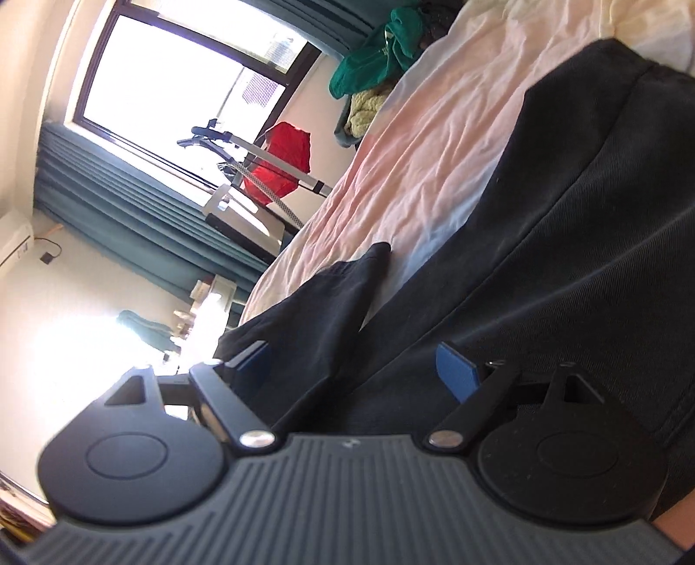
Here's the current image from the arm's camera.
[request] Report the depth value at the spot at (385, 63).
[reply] ~1224 mm
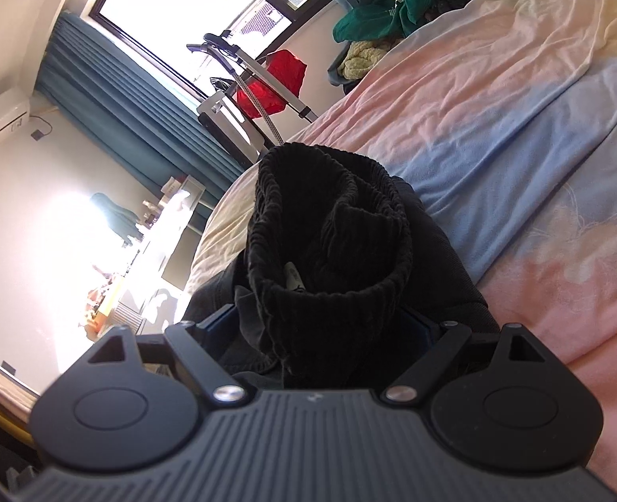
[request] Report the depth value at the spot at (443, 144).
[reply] ~314 mm
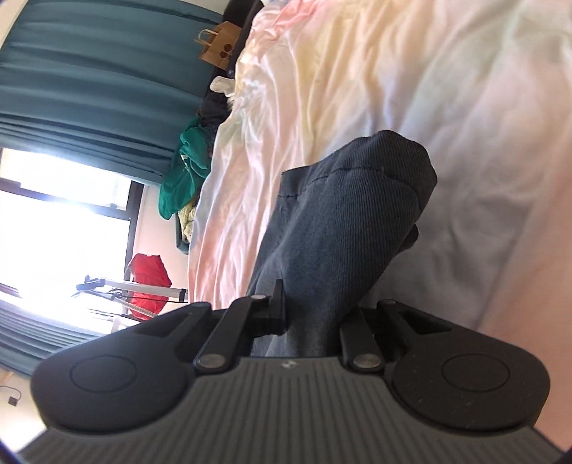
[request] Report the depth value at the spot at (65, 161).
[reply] ~1317 mm
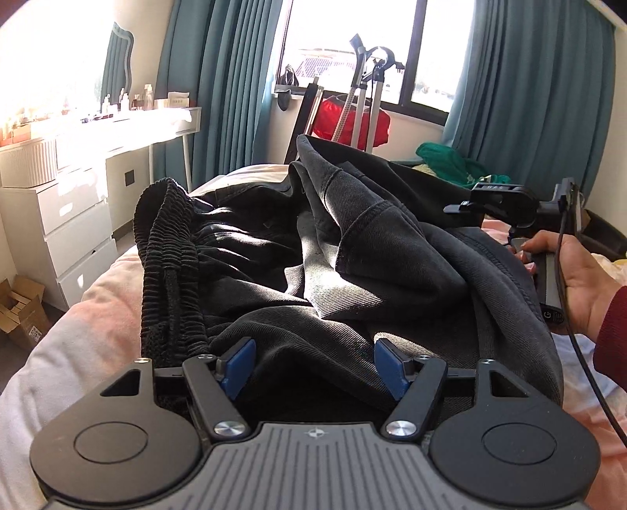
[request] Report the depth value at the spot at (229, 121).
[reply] ~1587 mm
